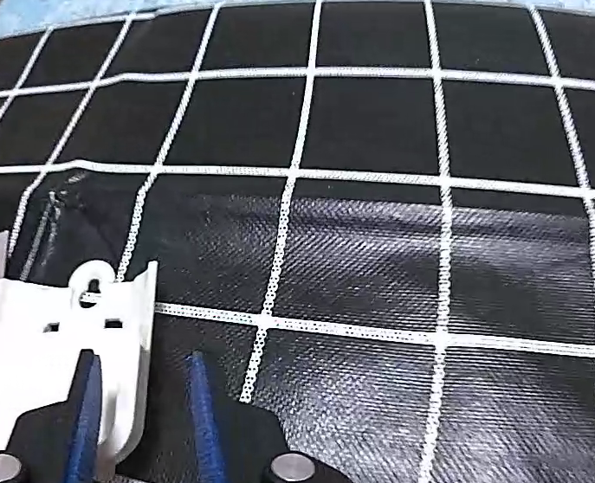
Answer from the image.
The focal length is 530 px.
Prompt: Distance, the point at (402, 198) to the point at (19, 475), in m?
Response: 0.130 metres

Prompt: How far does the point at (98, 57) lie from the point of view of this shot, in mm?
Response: 230 millimetres

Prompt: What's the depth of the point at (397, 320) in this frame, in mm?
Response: 142 millimetres

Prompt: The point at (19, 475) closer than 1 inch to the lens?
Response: No

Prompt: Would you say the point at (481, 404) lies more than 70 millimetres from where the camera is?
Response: Yes

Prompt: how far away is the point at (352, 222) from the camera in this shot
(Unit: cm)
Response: 16.0 centimetres

